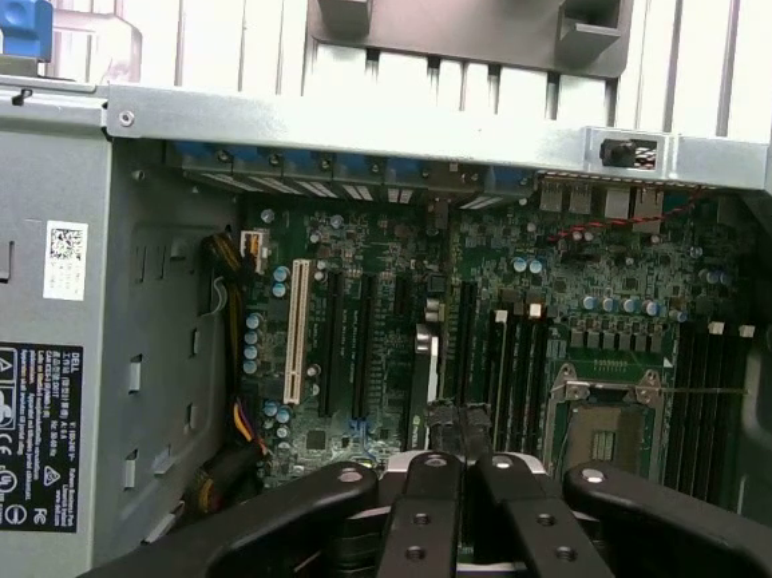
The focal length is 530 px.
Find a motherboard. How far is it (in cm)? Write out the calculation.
Pixel: (542, 309)
Edges: (244, 336), (746, 329)
Size in pixels = √((746 - 244)² + (336 - 329)²) = 502 px
Real size ≈ 30.7 cm
Distance from the camera = focal length × real size / size in pixels = 530 × 30.7 / 502 = 32.4 cm
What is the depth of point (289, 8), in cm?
32.9
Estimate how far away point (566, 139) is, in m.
0.178
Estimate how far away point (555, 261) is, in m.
0.332
